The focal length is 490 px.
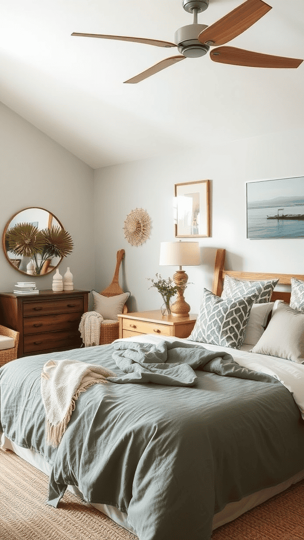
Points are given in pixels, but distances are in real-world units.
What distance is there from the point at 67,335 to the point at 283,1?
3.73 metres

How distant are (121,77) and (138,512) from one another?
3274mm

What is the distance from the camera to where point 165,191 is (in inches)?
200

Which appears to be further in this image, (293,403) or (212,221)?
(212,221)

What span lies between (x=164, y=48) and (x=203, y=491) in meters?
2.84

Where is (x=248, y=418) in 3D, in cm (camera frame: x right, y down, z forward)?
(44, 69, 226)

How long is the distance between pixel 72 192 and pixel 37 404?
3.56 m

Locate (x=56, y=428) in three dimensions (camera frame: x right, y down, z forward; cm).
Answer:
(-48, 80, 246)

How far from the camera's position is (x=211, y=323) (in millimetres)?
3514

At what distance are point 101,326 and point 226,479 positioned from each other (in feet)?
10.2

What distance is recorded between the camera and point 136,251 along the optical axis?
5.45 m

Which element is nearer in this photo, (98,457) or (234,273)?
(98,457)

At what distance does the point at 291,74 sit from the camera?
333 cm

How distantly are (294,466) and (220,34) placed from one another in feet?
6.89

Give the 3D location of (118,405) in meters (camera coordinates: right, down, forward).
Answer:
(-0.16, 0.64, 2.31)

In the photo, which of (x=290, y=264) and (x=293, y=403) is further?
(x=290, y=264)

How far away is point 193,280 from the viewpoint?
4809 millimetres

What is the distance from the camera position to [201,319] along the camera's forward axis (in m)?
3.62

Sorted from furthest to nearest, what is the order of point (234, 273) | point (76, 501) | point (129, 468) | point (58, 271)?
point (58, 271)
point (234, 273)
point (76, 501)
point (129, 468)

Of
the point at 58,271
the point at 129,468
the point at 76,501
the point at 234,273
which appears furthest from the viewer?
the point at 58,271

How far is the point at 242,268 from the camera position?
14.3 ft

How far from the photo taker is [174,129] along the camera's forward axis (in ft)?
15.0

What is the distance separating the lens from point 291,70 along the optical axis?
3.29m
